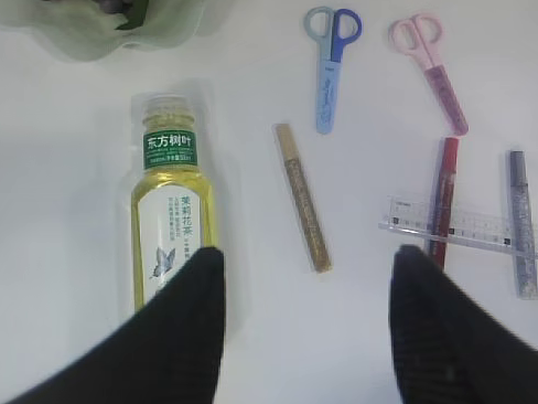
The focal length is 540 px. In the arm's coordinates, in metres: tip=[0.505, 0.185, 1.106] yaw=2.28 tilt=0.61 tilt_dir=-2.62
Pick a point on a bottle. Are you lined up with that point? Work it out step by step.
Bottle: at (172, 198)
Where the gripper would land if lowered vertically: (249, 272)
Offset right in the picture ~ -0.059 m
Offset up in the picture ~ 0.052 m
Picture right, in the arm's axes = (cos(yaw), sin(yaw)) = (cos(2.28), sin(2.28)) = (-0.651, 0.759)
Picture up, in the arm's axes = (-sin(yaw), cos(yaw)) = (-0.759, -0.651)
Move = offset right * picture right + offset up * picture up = -0.059 * (-0.651, 0.759) + 0.052 * (-0.759, -0.651) = (-0.001, -0.079) m
Goal = tip + move = (0.505, 0.185) + (-0.001, -0.079) = (0.504, 0.106) m
Distance to move = sqrt((-0.001)**2 + (-0.079)**2) = 0.079 m
Lined up (within 0.02 m)? 0.079 >= 0.02, so no
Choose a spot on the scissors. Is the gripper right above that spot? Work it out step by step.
Scissors: at (332, 43)
Where the gripper would land if lowered vertically: (249, 272)
Offset right in the picture ~ 0.069 m
Offset up in the picture ~ 0.205 m
Picture right, in the arm's axes = (cos(yaw), sin(yaw)) = (cos(2.28), sin(2.28)) = (-0.651, 0.759)
Picture up, in the arm's axes = (-sin(yaw), cos(yaw)) = (-0.759, -0.651)
Move = offset right * picture right + offset up * picture up = 0.069 * (-0.651, 0.759) + 0.205 * (-0.759, -0.651) = (-0.201, -0.081) m
Goal = tip + move = (0.505, 0.185) + (-0.201, -0.081) = (0.304, 0.104) m
Distance to move = sqrt((-0.201)**2 + (-0.081)**2) = 0.217 m
Lined up (within 0.02 m)? 0.217 >= 0.02, so no
